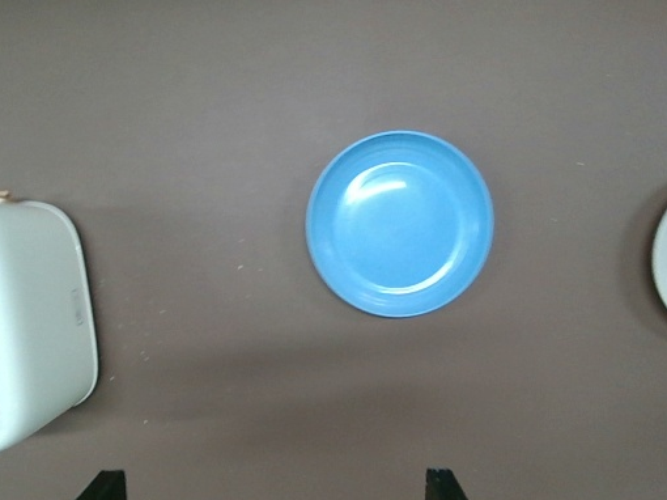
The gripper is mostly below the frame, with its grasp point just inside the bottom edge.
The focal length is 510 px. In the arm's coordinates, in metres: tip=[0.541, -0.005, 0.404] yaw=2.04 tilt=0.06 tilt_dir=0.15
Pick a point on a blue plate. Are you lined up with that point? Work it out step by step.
Blue plate: pixel (400, 223)
Going straight down, the gripper lands at: (309, 289)
Error right in the picture ≈ 0.103 m
Error up in the picture ≈ 0.073 m
Picture right, in the arm's axes = (cos(yaw), sin(yaw)) = (cos(2.04), sin(2.04)) = (-0.452, 0.892)
Picture up, in the arm's axes = (-sin(yaw), cos(yaw)) = (-0.892, -0.452)
Move = error right × picture right + error up × picture up = 0.103 × (-0.452, 0.892) + 0.073 × (-0.892, -0.452) = (-0.112, 0.059) m
Target = tip + move = (0.541, -0.005) + (-0.112, 0.059) = (0.429, 0.054) m
Distance to move = √((-0.112)² + 0.059²) = 0.127 m
Lined up (within 0.02 m)? 0.127 ≥ 0.02, so no
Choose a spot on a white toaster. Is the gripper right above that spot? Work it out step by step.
White toaster: pixel (13, 253)
Going straight down, the gripper lands at: (309, 289)
Error right in the picture ≈ -0.256 m
Error up in the picture ≈ 0.056 m
Picture right, in the arm's axes = (cos(yaw), sin(yaw)) = (cos(2.04), sin(2.04)) = (-0.452, 0.892)
Picture up, in the arm's axes = (-sin(yaw), cos(yaw)) = (-0.892, -0.452)
Move = error right × picture right + error up × picture up = -0.256 × (-0.452, 0.892) + 0.056 × (-0.892, -0.452) = (0.066, -0.254) m
Target = tip + move = (0.541, -0.005) + (0.066, -0.254) = (0.607, -0.259) m
Distance to move = √(0.066² + (-0.254)²) = 0.262 m
Lined up (within 0.02 m)? 0.262 ≥ 0.02, so no
